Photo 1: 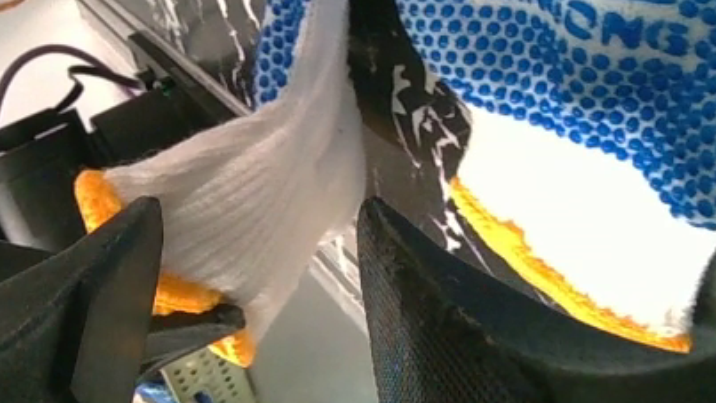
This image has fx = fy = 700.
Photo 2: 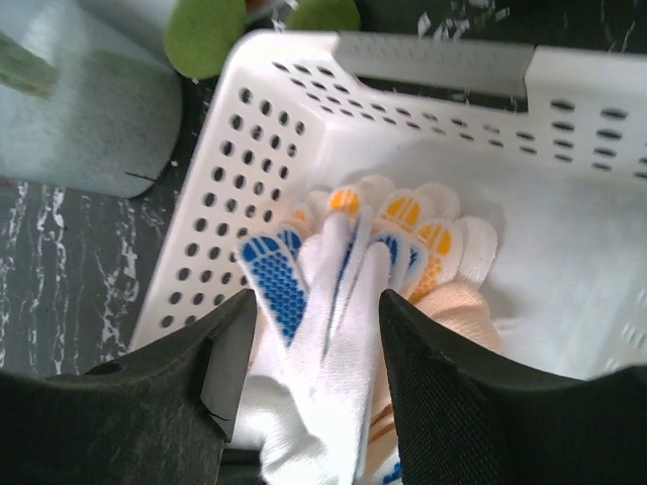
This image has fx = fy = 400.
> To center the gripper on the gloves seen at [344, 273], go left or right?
Right
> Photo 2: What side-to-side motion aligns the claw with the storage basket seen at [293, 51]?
Left 12 millimeters
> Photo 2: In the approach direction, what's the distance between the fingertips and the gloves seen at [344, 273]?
28 millimeters
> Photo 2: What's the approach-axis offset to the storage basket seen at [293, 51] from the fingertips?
106 millimeters
